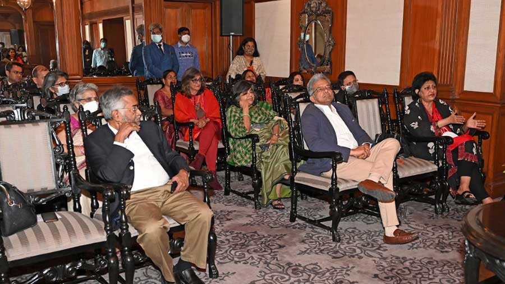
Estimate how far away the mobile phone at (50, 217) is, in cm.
260.0
